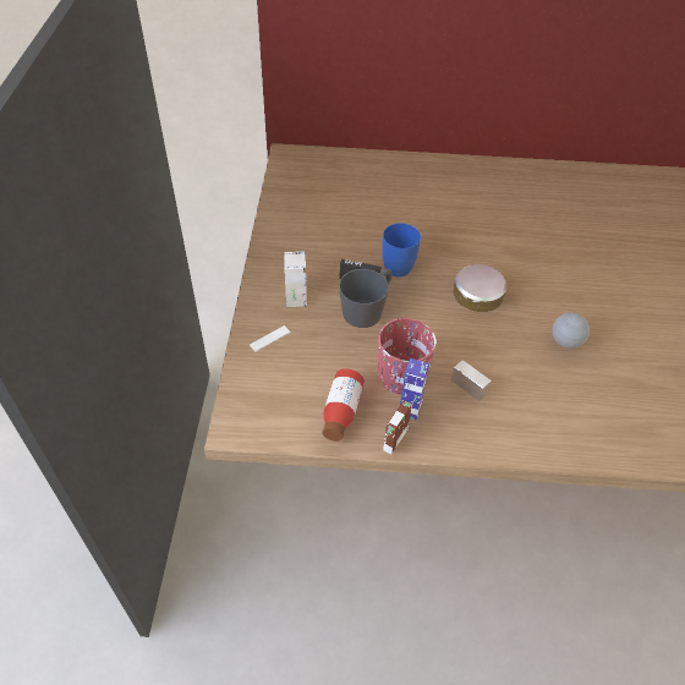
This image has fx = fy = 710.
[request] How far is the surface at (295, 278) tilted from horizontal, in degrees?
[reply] 90 degrees
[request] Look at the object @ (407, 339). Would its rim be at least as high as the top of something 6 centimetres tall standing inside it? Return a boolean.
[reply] true
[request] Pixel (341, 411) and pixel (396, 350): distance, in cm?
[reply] 16 centimetres
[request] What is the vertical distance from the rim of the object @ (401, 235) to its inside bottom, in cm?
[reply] 7 centimetres
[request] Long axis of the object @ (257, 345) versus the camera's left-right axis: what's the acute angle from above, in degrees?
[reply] 38 degrees
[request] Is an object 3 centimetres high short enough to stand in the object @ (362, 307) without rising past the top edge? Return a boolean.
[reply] true
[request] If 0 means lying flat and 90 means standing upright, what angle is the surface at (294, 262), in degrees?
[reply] 2 degrees
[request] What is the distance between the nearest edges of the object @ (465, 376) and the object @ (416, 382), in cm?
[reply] 7 centimetres
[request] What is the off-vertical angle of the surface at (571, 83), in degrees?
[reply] 0 degrees
